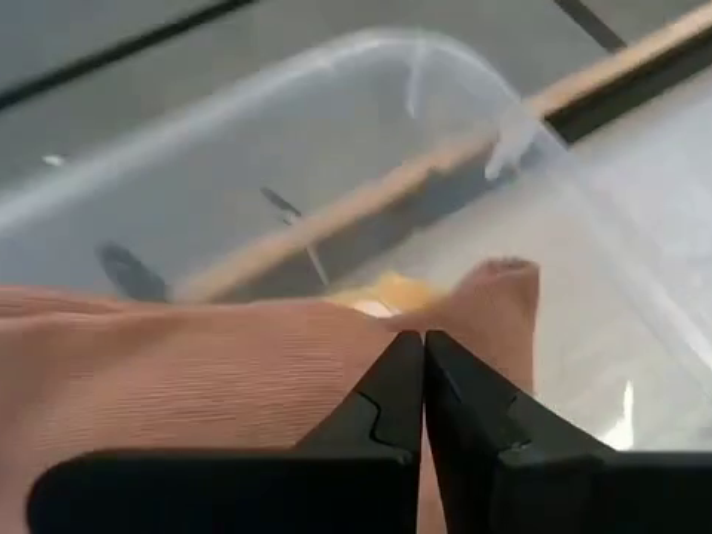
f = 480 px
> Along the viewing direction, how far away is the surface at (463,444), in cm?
~7.1 centimeters
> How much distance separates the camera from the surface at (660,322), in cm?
~24.6 centimeters
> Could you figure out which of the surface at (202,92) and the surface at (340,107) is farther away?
the surface at (202,92)
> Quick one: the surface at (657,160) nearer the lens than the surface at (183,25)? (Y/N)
Y
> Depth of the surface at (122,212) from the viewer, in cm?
~30.0 centimeters
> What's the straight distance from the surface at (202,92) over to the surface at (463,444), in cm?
~152.4 centimeters
